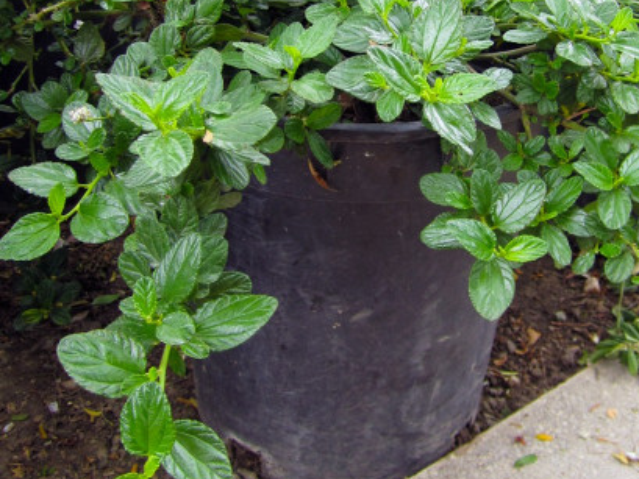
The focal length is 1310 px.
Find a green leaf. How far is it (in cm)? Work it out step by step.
Pixel: (103, 362)
Edge pixels: (58, 348), (146, 376)
Apparent size = √((146 − 58)² + (376 − 348)²) = 92 px
True size ≈ 5.2 cm
Distance from the camera = focal length × true size / apparent size = 1310 × 5.2 / 92 = 74.0 cm
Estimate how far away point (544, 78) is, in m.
0.936
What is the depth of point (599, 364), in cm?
135.1
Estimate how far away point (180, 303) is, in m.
0.764
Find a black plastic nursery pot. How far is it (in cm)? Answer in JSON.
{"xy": [349, 319], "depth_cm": 104.1}
